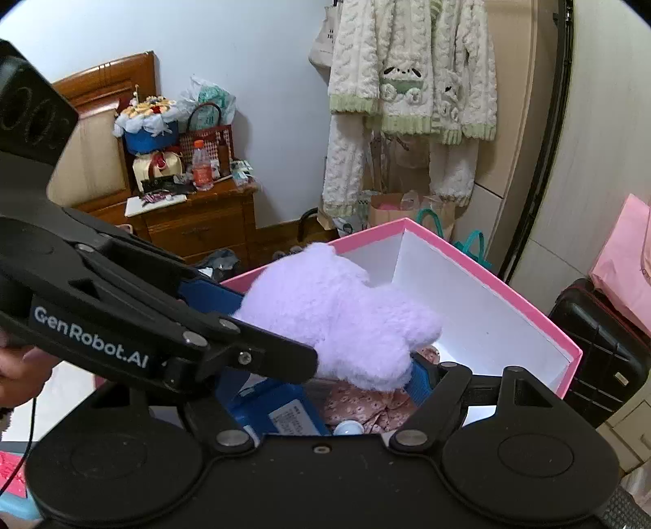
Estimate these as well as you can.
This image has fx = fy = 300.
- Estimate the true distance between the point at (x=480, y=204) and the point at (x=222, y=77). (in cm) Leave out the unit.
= 115.2
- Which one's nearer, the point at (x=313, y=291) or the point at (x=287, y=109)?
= point at (x=313, y=291)
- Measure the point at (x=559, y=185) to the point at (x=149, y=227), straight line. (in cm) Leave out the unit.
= 130.0
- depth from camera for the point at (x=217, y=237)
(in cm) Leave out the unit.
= 103.1
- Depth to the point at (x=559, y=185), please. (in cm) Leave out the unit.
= 64.2
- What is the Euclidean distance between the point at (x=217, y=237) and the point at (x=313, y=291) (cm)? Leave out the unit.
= 99.0
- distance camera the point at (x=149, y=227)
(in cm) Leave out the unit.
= 89.8
